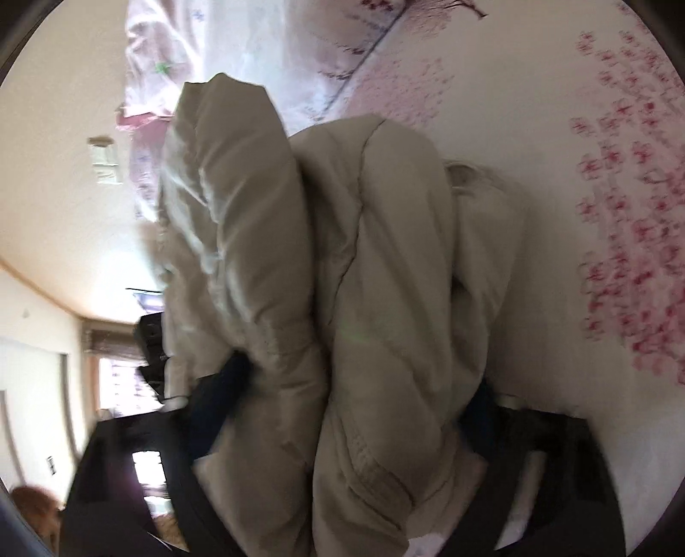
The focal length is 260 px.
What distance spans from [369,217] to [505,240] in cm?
4.5

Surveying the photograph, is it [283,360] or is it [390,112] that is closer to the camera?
[283,360]

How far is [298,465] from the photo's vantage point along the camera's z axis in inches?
3.06

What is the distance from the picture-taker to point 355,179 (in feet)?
0.274

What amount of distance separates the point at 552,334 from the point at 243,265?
11.4cm

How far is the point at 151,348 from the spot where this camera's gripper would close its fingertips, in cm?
28.1

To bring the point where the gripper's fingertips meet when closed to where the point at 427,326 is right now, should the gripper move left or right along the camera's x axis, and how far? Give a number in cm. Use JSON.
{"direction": "right", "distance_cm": 2.2}

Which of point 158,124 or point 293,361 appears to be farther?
point 158,124

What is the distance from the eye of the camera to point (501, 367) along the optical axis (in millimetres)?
95

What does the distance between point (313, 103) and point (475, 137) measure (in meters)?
0.231

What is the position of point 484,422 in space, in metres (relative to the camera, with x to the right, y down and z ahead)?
(0.044, 0.043, 0.065)

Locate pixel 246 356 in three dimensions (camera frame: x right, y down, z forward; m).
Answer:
(-0.037, 0.029, 0.097)

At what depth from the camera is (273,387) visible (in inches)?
3.47

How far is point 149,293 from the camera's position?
3.027 ft

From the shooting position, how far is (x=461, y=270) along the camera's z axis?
7.4 centimetres

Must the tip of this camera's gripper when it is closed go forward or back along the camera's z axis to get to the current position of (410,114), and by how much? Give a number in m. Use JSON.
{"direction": "forward", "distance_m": 0.029}

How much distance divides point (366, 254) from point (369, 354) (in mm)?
29

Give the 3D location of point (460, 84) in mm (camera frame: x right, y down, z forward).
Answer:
(73, -120, 117)

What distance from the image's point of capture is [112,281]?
1.063 m

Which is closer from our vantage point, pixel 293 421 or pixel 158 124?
pixel 293 421

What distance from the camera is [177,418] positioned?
2.51 inches

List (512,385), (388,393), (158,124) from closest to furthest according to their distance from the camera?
(388,393), (512,385), (158,124)

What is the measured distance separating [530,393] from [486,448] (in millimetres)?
42

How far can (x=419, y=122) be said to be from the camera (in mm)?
151

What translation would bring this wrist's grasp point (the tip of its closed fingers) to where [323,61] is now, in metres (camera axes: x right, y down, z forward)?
(-0.020, -0.262, 0.074)

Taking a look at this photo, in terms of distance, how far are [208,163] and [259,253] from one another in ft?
0.118

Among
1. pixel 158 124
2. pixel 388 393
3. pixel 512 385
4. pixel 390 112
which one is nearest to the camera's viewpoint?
pixel 388 393
